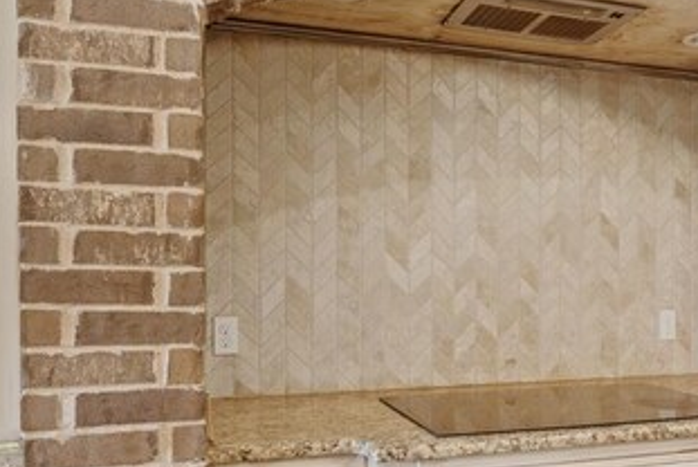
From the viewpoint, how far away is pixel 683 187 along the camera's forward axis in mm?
2818

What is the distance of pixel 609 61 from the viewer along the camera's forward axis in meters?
2.75

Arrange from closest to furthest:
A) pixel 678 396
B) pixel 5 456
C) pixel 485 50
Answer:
1. pixel 5 456
2. pixel 678 396
3. pixel 485 50

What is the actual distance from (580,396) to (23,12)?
69.2 inches

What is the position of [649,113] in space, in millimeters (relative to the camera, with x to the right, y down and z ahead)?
(1127, -445, 2812)

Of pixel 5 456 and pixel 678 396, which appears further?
pixel 678 396

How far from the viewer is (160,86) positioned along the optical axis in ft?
5.25

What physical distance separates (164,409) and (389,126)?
1329 millimetres

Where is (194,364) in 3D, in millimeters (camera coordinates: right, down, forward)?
(-313, 272, 1570)

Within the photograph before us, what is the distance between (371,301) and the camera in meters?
2.47

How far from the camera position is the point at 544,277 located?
2641mm

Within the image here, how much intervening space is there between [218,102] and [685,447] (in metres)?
1.66

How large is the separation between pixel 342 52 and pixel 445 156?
47 cm

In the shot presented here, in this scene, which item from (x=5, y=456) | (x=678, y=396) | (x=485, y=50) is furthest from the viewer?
(x=485, y=50)

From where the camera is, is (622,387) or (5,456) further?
(622,387)

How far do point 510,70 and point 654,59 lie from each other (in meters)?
0.54

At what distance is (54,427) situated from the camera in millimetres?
1485

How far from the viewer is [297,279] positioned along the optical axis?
2.42m

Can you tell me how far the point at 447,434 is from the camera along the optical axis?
67.5 inches

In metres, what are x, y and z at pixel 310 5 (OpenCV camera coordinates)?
(-0.10, -0.66, 2.32)

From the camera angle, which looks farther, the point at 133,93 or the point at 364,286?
the point at 364,286

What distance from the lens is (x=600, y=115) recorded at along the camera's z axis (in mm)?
2761

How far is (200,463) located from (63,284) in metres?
0.45
